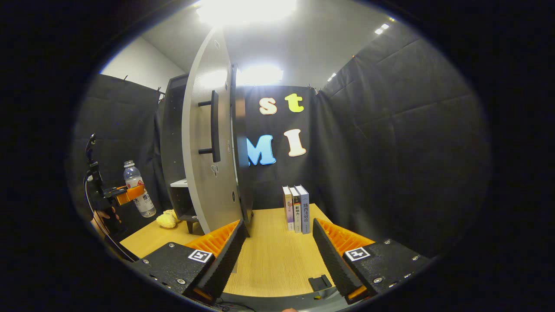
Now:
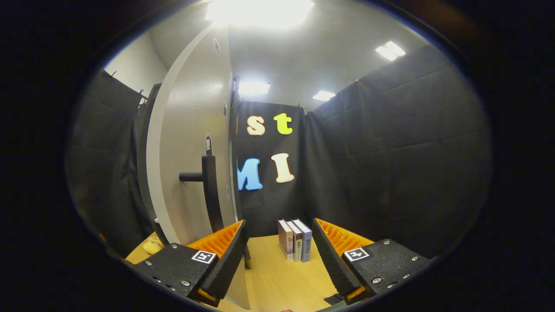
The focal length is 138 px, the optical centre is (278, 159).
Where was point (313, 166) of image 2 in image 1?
[324, 140]
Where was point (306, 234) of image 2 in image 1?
[303, 197]
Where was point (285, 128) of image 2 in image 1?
[296, 106]
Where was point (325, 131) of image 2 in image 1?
[334, 106]
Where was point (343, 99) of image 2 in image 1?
[345, 75]
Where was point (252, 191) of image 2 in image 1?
[266, 165]
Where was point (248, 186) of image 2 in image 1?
[262, 161]
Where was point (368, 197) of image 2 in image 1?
[376, 168]
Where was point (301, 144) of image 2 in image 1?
[312, 120]
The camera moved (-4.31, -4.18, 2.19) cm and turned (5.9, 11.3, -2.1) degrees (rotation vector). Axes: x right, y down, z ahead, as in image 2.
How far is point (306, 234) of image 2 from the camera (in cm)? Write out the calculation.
In image 1: (303, 197)
Lens distortion: too large to triangulate
Depth ≈ 17.0 cm
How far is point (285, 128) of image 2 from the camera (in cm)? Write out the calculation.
In image 1: (296, 106)
Lens distortion: too large to triangulate
Depth ≈ 44.0 cm
